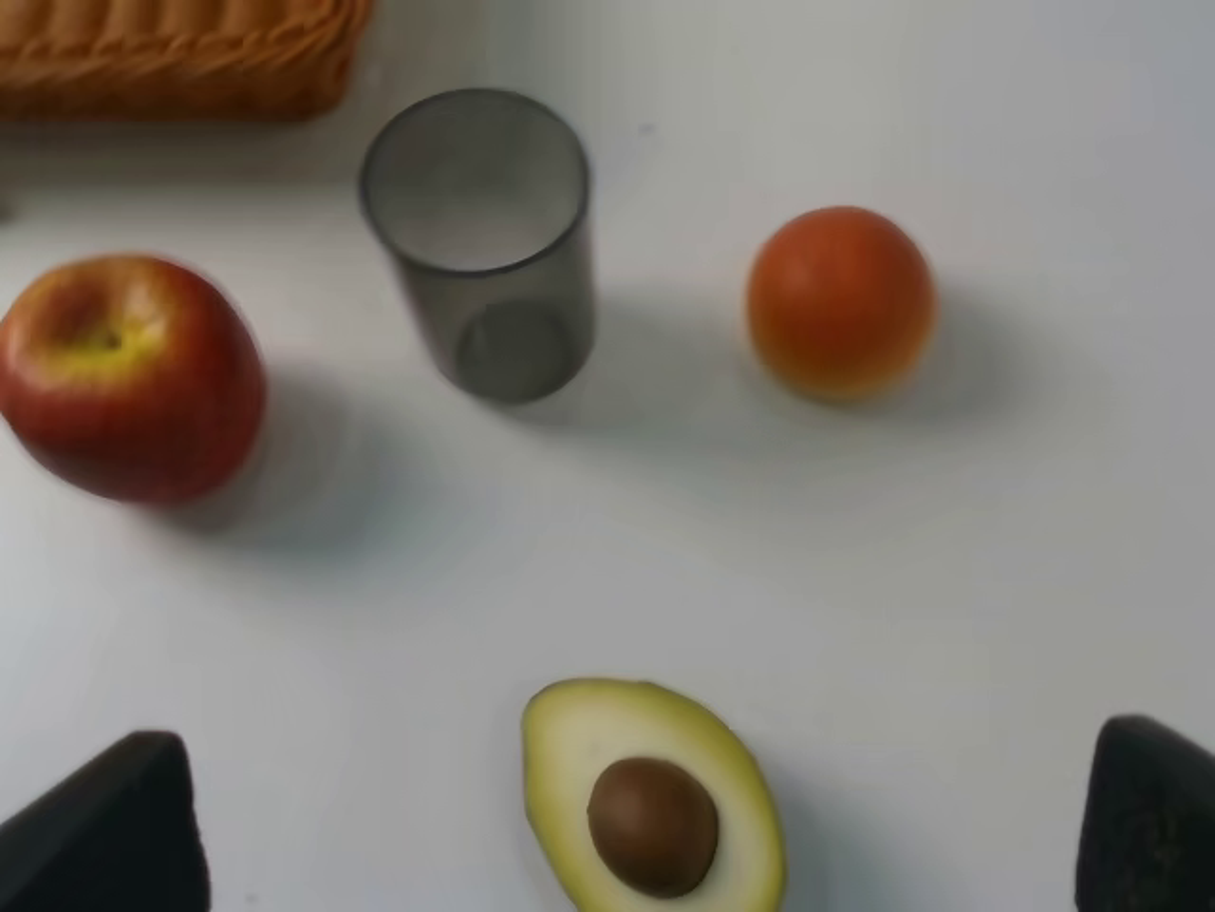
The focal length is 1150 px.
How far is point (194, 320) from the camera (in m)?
0.349
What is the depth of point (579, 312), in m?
0.382
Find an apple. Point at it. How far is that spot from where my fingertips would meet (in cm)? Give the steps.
Where the fingertips would meet: at (636, 747), depth ≈ 12.0 cm
Apple: at (131, 377), depth ≈ 34.0 cm
Forward = object depth − fingertip depth = 34.0 − 12.0 = 22.0 cm
Right of the fingertips ≈ -14.3 cm
Down from the fingertips ≈ -5.4 cm
Distance = √(forward² + right² + down²) = √(22.0² + (-14.3)² + (-5.4)²) = 26.8 cm
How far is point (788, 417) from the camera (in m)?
0.409
